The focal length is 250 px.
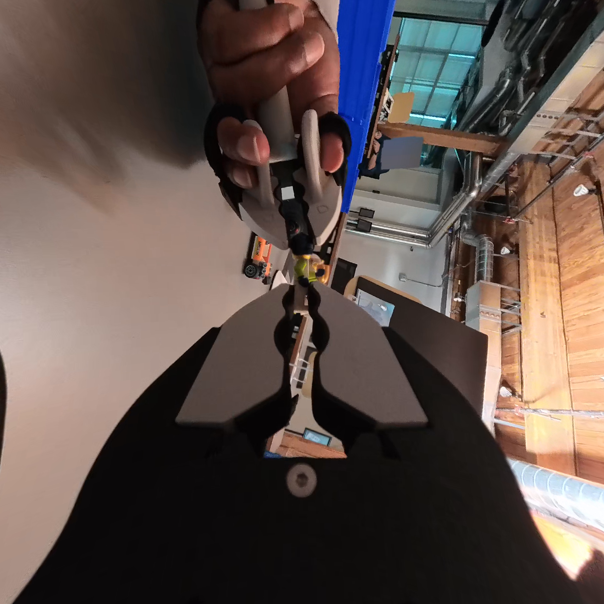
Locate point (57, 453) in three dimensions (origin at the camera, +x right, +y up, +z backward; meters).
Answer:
(-0.140, -0.087, -0.145)

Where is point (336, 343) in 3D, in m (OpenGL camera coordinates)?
(0.012, -0.014, -0.088)

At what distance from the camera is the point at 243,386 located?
0.238 ft

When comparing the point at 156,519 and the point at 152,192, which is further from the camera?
the point at 152,192

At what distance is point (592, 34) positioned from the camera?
2454 mm

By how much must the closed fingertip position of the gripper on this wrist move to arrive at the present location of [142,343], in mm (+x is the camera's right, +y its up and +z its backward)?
(-120, -39, -46)

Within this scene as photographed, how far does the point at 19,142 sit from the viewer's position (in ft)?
0.320

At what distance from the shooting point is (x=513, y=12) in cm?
427.9

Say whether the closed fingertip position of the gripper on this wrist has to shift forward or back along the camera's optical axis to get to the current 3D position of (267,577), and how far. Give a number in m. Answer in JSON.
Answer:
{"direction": "back", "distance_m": 0.106}

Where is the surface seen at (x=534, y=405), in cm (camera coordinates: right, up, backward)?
(245.7, -109.2, -267.7)

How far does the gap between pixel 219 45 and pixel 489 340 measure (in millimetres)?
3850

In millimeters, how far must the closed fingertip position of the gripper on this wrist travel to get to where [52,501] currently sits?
193

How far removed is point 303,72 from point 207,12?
59mm

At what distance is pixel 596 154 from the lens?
3078 millimetres

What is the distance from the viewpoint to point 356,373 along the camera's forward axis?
0.077m

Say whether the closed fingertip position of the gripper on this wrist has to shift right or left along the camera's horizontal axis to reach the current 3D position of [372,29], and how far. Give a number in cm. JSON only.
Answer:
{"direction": "right", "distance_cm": 12.0}

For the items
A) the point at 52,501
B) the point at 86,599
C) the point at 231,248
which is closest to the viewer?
the point at 86,599

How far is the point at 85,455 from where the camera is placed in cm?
16.4

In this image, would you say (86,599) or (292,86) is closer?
(86,599)

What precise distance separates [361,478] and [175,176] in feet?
0.684

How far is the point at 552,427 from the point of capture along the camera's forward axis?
254.6 cm

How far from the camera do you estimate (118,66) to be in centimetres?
12.6

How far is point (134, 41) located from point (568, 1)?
6.567m

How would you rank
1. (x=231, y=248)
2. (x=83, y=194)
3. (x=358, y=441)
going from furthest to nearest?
(x=231, y=248) > (x=83, y=194) > (x=358, y=441)

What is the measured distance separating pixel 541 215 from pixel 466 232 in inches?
36.86

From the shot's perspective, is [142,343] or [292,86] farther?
[142,343]

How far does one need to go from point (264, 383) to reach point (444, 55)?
24.346 feet
